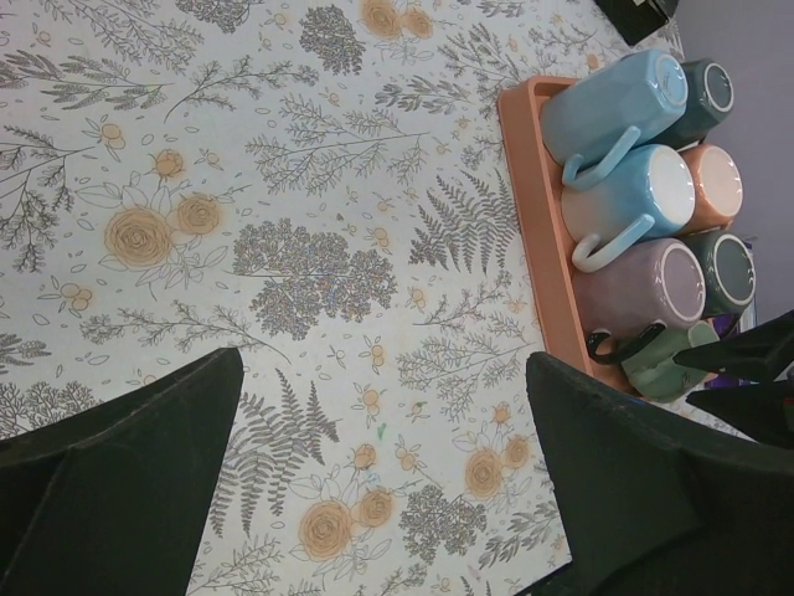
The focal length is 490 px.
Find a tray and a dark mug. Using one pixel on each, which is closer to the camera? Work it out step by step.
Tray: at (536, 176), depth ~ 45.9 cm
Dark mug: at (649, 292), depth ~ 41.1 cm
Depths: 41.1 < 45.9
Closer: dark mug
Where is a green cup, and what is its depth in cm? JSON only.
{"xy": [654, 375], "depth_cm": 44.8}
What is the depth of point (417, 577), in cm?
37.6
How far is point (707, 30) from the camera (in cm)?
68.3
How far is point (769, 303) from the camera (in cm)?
66.4
